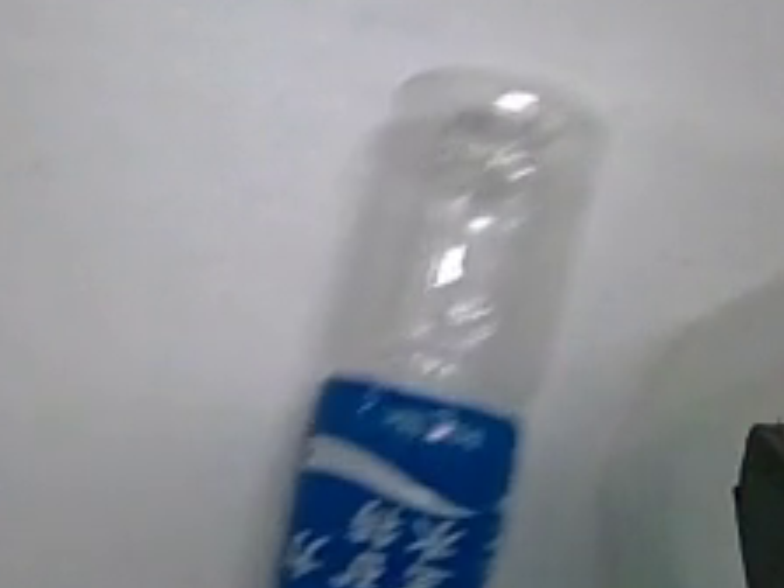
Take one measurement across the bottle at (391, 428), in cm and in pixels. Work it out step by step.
Physical size ≈ 5.9 cm
Opposite edges: (315, 409), (516, 460)
Size in the image = √((516 − 315)² + (460 − 409)²) = 207 px
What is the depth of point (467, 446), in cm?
38.2
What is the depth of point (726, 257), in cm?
46.0
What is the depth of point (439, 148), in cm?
45.1
